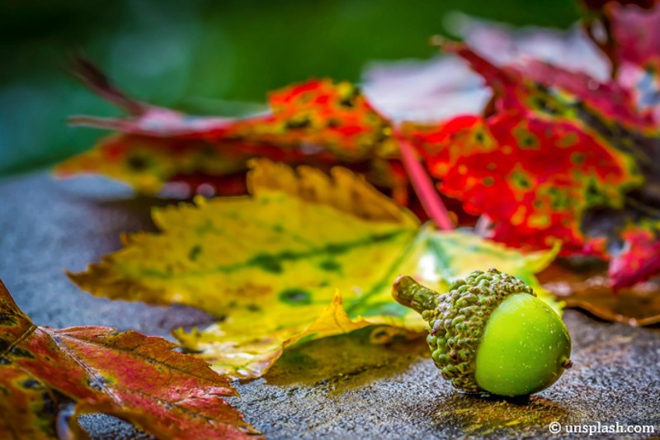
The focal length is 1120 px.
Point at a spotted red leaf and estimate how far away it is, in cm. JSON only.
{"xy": [236, 140], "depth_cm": 25.0}
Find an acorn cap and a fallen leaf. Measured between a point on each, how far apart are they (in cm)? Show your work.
Acorn cap: pixel (458, 319), depth ~ 16.3 cm
Fallen leaf: pixel (294, 266), depth ~ 20.6 cm
Difference across the image ~ 2.6 cm
Depth difference = 20.6 - 16.3 = 4.3 cm
Straight-line distance = sqrt(difference across the image**2 + depth difference**2) = sqrt(2.6**2 + 4.3**2) = 5.0 cm
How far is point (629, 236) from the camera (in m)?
0.207
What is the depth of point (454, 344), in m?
0.162
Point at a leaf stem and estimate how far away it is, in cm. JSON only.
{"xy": [424, 186], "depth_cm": 23.5}
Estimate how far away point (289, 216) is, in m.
0.215
